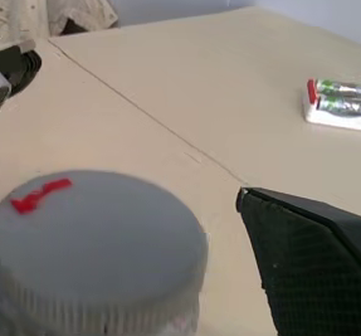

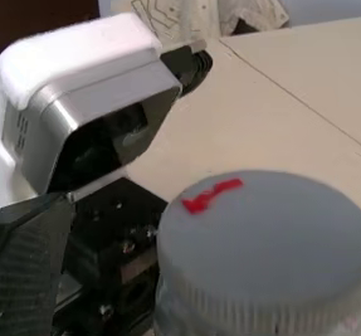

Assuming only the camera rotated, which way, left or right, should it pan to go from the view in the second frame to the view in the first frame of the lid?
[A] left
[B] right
[B] right
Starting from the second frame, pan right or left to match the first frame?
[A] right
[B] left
[A] right
